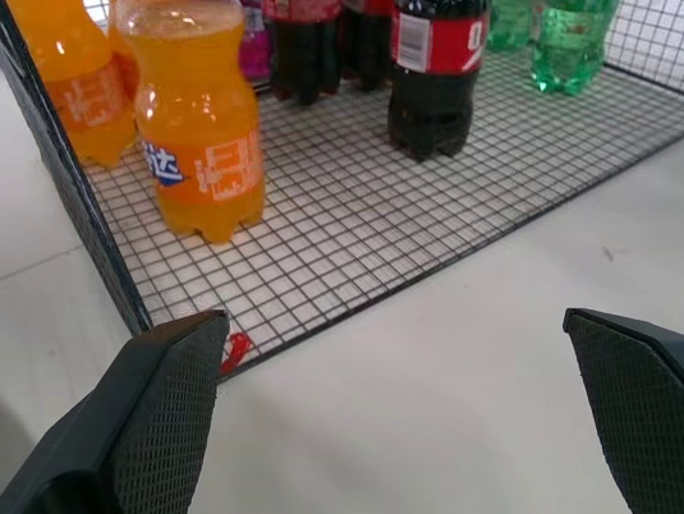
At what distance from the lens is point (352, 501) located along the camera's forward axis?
7.02 inches

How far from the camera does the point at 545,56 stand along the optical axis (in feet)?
1.39

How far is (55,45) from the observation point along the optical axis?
293mm

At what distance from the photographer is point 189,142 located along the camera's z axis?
249 mm

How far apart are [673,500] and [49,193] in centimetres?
36.1

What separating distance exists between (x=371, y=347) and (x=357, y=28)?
0.28m

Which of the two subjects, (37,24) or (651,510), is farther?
(37,24)

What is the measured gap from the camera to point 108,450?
5.8cm

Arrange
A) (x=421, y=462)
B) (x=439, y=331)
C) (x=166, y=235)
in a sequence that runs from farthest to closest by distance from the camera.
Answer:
(x=166, y=235)
(x=439, y=331)
(x=421, y=462)

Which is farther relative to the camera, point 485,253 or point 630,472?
point 485,253

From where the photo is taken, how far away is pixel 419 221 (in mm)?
305

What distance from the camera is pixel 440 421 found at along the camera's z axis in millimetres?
203

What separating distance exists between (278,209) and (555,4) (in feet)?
0.93

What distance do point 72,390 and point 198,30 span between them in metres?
0.17

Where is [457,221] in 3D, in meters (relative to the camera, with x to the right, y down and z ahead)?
(0.069, -0.021, 0.305)

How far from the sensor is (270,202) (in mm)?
322

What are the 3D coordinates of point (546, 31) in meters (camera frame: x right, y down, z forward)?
(0.168, -0.186, 0.415)

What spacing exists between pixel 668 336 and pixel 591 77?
1.396ft

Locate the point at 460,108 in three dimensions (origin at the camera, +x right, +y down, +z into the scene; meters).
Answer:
(0.078, -0.098, 0.334)

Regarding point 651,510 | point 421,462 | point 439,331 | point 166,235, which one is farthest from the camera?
point 166,235

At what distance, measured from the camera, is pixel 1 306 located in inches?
10.19

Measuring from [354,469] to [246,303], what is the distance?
0.10 metres
